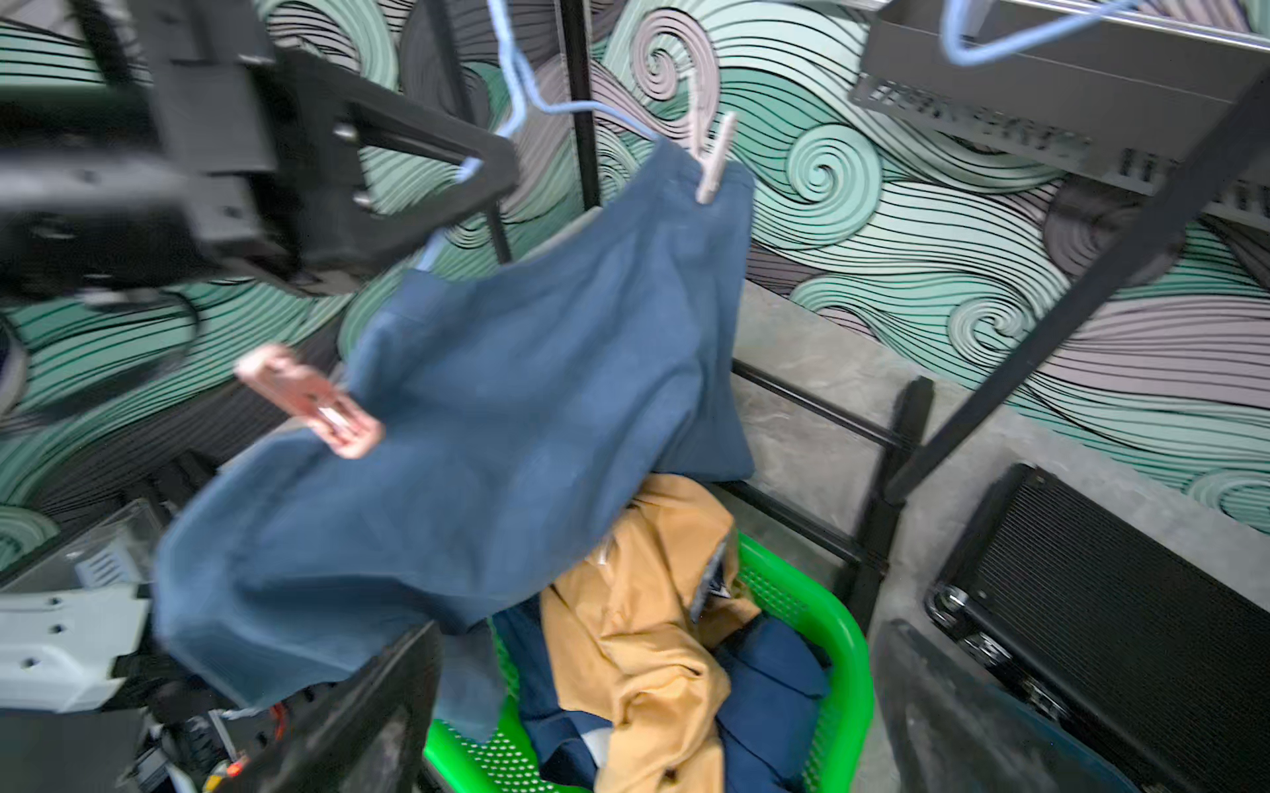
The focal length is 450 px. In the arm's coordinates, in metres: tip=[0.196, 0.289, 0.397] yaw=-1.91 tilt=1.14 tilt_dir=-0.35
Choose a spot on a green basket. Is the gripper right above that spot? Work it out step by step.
Green basket: pixel (496, 766)
Going straight down, the gripper lands at: (642, 732)
Gap right in the picture ≈ -0.112 m
Gap up in the picture ≈ -0.016 m
Picture right, in the arm's axes = (cos(yaw), sin(yaw)) = (cos(-1.91), sin(-1.91)) = (-0.333, -0.943)
Picture up, in the arm's axes = (-sin(yaw), cos(yaw)) = (0.943, -0.333)
Move = gap right × picture right + gap up × picture up = -0.112 × (-0.333, -0.943) + (-0.016) × (0.943, -0.333) = (0.022, 0.111) m
Target = tip + move = (0.196, 0.289) + (0.022, 0.111) = (0.218, 0.400) m
Distance to move = √(0.022² + 0.111²) = 0.113 m
Lined up (within 0.02 m)? 0.113 ≥ 0.02, so no
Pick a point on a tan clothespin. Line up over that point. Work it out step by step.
Tan clothespin: pixel (319, 406)
Going straight down, the gripper lands at: (642, 732)
Gap right in the picture ≈ -0.107 m
Gap up in the picture ≈ 0.066 m
Picture right, in the arm's axes = (cos(yaw), sin(yaw)) = (cos(-1.91), sin(-1.91)) = (-0.333, -0.943)
Picture up, in the arm's axes = (-sin(yaw), cos(yaw)) = (0.943, -0.333)
Move = gap right × picture right + gap up × picture up = -0.107 × (-0.333, -0.943) + 0.066 × (0.943, -0.333) = (0.098, 0.079) m
Target = tip + move = (0.196, 0.289) + (0.098, 0.079) = (0.294, 0.368) m
Distance to move = √(0.098² + 0.079²) = 0.126 m
Lined up before the move (within 0.02 m)? 0.126 ≥ 0.02, so no
